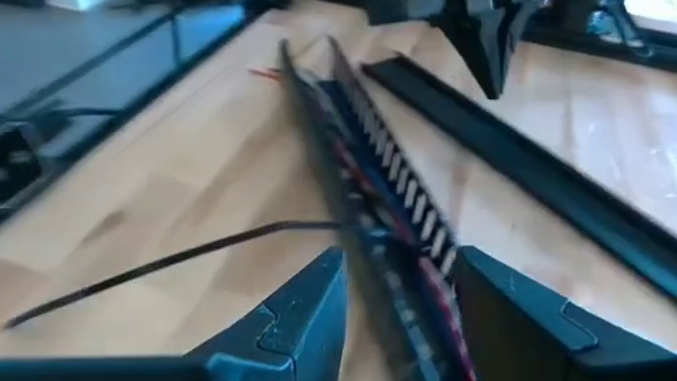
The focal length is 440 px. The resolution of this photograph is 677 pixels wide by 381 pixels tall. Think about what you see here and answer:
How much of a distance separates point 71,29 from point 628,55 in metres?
2.469

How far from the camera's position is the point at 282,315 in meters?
0.069

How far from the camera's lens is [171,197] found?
0.310 meters

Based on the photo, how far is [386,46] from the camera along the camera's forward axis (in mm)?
502

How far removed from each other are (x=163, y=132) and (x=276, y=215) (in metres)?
0.133

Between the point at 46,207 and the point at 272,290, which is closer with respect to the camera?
the point at 272,290

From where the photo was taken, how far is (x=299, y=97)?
0.412 m

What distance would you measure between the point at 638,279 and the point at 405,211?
0.157m

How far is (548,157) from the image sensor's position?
1.160 ft

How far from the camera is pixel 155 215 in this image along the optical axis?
0.978ft

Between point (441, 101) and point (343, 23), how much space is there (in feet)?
0.648

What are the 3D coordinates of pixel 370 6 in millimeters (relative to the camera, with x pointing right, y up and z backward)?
(22, 128, -306)

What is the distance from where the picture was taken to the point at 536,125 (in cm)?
39.8

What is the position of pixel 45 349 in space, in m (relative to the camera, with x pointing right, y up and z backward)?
(-0.147, -0.080, -0.228)

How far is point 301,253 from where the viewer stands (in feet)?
0.917

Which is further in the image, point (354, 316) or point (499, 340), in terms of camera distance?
point (354, 316)

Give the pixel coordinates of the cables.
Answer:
(408, 236)
